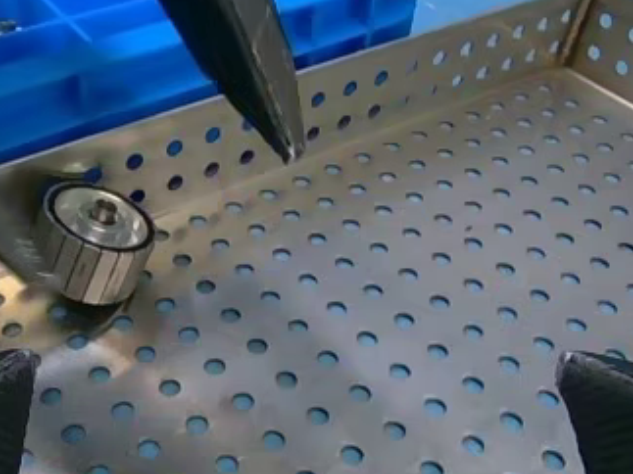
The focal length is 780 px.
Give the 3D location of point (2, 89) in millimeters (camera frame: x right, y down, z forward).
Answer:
(-90, -43, 215)

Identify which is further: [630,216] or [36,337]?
[630,216]

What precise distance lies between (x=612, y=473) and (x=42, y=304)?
0.18m

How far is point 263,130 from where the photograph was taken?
154 mm

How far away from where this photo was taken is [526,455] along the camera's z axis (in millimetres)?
210

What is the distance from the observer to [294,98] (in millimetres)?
149

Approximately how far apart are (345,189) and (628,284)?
99 millimetres

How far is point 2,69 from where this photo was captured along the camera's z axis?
0.22 m

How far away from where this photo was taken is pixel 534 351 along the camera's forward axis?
23.9cm

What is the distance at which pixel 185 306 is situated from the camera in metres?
0.23

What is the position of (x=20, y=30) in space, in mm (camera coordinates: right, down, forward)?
(-109, -77, 279)

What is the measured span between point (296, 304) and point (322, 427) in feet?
0.15

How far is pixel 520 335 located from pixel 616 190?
9.3 centimetres

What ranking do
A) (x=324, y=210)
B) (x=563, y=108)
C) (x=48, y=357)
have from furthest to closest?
(x=563, y=108) > (x=324, y=210) > (x=48, y=357)

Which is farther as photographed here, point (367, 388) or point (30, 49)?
point (30, 49)

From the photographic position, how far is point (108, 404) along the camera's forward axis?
0.20 m

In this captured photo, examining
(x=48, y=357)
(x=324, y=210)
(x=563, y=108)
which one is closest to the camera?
(x=48, y=357)

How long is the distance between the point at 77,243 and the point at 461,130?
0.18 metres

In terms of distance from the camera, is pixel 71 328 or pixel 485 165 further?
pixel 485 165

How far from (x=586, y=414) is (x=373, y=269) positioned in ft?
0.53

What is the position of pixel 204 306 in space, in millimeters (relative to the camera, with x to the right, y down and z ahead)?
(-35, 22, 236)

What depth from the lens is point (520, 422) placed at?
22.0 cm

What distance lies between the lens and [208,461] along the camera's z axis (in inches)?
7.70
